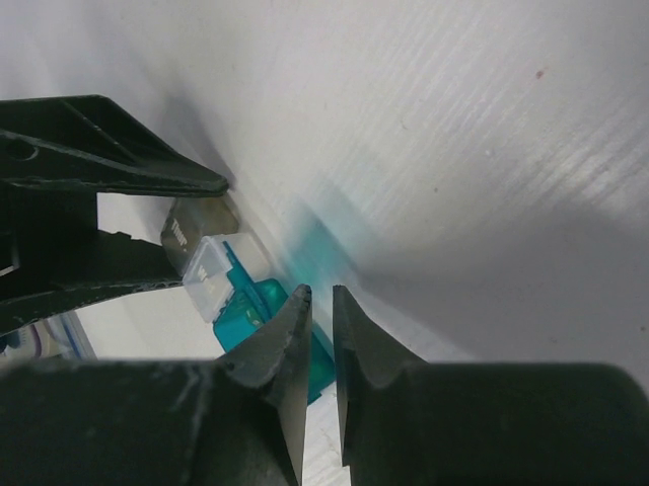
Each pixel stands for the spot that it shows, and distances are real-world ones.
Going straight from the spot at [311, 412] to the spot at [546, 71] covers 16.5 centimeters.
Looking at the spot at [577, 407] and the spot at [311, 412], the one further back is the spot at [311, 412].
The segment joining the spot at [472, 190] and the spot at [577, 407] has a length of 9.8 centimeters.
